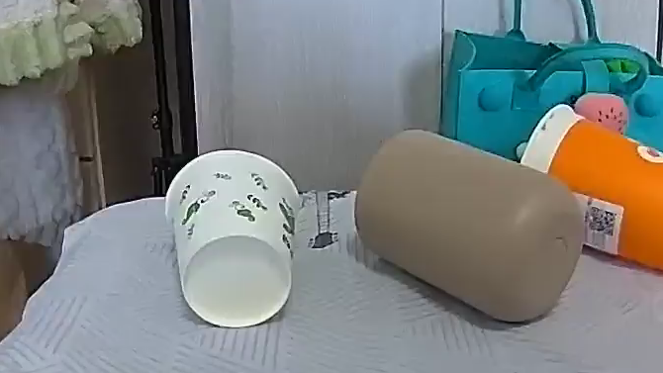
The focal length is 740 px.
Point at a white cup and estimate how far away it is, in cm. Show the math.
Pixel: (232, 203)
Edges: (174, 238), (293, 238)
Size in the image = 293 - 174 = 119 px
Actual size: about 5.8 cm
Distance = focal length * actual size / size in the image = 740 * 5.8 / 119 = 36.1 cm
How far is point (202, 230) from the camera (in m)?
0.35
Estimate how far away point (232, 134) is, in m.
1.03
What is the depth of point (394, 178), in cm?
37.6
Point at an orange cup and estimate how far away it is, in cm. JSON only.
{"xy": [655, 213], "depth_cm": 37.7}
